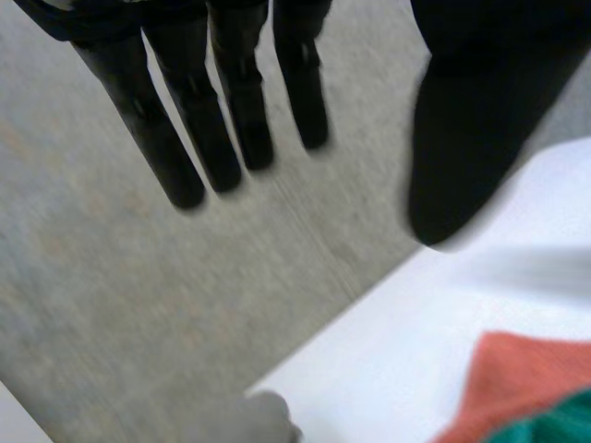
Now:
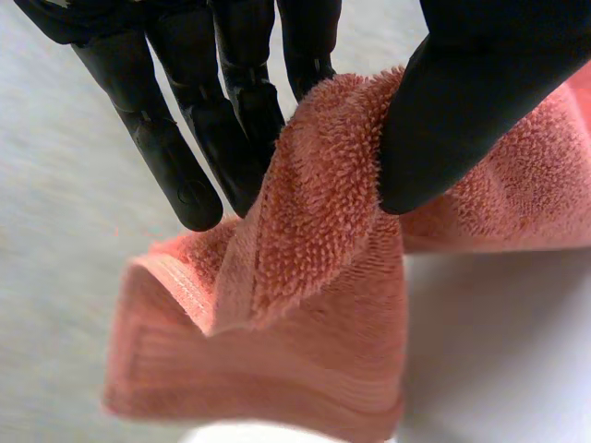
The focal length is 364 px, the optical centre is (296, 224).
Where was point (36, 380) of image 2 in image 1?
[140, 304]
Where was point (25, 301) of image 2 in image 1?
[141, 242]
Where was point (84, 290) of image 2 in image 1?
[184, 243]
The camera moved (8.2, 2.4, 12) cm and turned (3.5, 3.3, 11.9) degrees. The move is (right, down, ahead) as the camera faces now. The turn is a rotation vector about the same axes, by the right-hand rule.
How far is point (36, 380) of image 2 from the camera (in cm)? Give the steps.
In image 1: (140, 304)
Lens distortion: small
With the camera's turn undone = (140, 304) rotated by (-3.5, -3.3, -11.9) degrees = (135, 364)
Disparity in x = 135 − 36 = 99 px
Pixels from centre = 135 − 296 = -161 px
Depth = (focal length × move right − pixels from centre × move ahead) / disparity = (364 × 8.2 − (-161) × 12) / 99 = (2984.8 − (-1932)) / 99 = 4916.8 / 99 = 49.7 cm
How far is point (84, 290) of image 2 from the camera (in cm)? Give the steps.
In image 1: (184, 243)
Lens distortion: small
With the camera's turn undone = (184, 243) rotated by (-3.5, -3.3, -11.9) degrees = (169, 291)
Disparity in x = 169 − 84 = 85 px
Pixels from centre = 169 − 296 = -127 px
Depth = (focal length × move right − pixels from centre × move ahead) / disparity = (364 × 8.2 − (-127) × 12) / 85 = (2984.8 − (-1524)) / 85 = 4508.8 / 85 = 53.0 cm
